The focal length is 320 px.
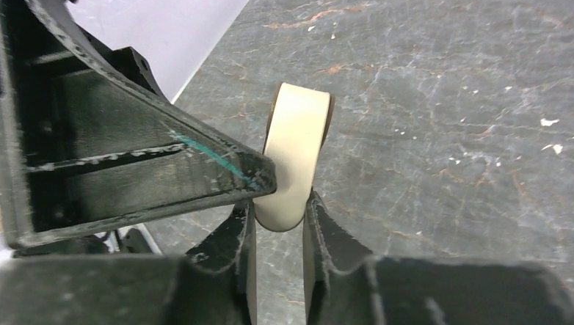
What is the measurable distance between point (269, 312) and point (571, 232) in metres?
0.27

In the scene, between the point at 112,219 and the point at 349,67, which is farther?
the point at 349,67

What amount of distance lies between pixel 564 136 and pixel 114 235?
54.7 cm

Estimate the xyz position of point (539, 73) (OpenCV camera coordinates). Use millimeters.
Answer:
(227, -80, 283)

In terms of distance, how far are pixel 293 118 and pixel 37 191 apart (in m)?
0.09

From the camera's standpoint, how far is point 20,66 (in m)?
0.10

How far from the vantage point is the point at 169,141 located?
0.376 feet

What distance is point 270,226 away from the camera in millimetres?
127

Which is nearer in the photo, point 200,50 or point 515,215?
point 515,215

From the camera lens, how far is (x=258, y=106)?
453 mm

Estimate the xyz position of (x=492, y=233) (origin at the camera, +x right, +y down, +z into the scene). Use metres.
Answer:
(0.166, 0.057, 0.254)

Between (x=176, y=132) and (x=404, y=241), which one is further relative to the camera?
(x=404, y=241)

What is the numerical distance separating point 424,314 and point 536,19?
38.6cm

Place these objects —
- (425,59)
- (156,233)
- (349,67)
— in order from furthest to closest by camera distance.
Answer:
(156,233)
(349,67)
(425,59)

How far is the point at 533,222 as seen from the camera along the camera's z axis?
0.800 feet

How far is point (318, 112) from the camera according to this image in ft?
0.43

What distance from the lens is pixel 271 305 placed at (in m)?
0.33

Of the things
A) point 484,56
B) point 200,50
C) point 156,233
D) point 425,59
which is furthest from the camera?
point 200,50

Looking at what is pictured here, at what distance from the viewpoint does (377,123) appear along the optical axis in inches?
13.60

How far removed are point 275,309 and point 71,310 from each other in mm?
322

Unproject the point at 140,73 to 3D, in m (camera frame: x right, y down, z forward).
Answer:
(-0.080, -0.048, 0.172)

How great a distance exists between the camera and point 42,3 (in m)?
0.11
